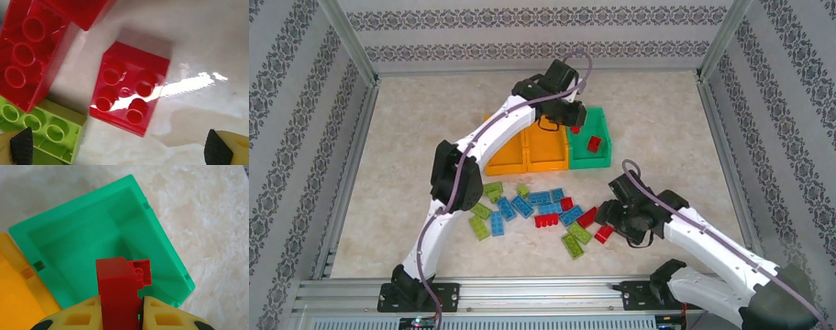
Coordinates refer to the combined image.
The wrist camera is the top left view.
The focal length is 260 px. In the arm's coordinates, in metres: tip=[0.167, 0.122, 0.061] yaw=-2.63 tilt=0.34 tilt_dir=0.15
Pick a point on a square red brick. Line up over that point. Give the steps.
Square red brick: pixel (129, 88)
Spot straight below the gripper: (139, 98)
Gap right in the image ~ -0.005 m
Gap up in the image ~ 0.003 m
Image right, in the arm's axes = (cos(yaw), sin(yaw)) = (cos(-2.63), sin(-2.63)) = (-0.872, -0.490)
Image up, in the arm's axes = (-sin(yaw), cos(yaw)) = (0.490, -0.872)
Move = gap right * image right + gap up * image up = -0.005 * (-0.872, -0.490) + 0.003 * (0.490, -0.872) = (0.006, 0.000) m
Target = tip + move = (0.167, 0.122) + (0.006, 0.000) = (0.173, 0.122) m
Length of the move = sqrt(0.006**2 + 0.000**2) = 0.006 m
Already lined up (within 0.02 m)? 0.006 < 0.02, so yes
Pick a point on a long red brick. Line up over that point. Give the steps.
Long red brick: pixel (29, 55)
Spot straight below the gripper: (139, 98)
Gap right in the image ~ -0.060 m
Gap up in the image ~ 0.014 m
Image right, in the arm's axes = (cos(yaw), sin(yaw)) = (cos(-2.63), sin(-2.63)) = (-0.872, -0.490)
Image up, in the arm's axes = (-sin(yaw), cos(yaw)) = (0.490, -0.872)
Move = gap right * image right + gap up * image up = -0.060 * (-0.872, -0.490) + 0.014 * (0.490, -0.872) = (0.059, 0.017) m
Target = tip + move = (0.167, 0.122) + (0.059, 0.017) = (0.226, 0.139) m
Length of the move = sqrt(0.059**2 + 0.017**2) = 0.061 m
Already lined up (within 0.02 m)? 0.061 >= 0.02, so no
